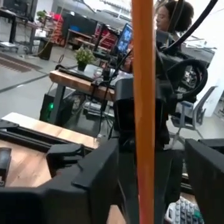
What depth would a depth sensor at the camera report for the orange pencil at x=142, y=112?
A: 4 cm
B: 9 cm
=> B: 9 cm
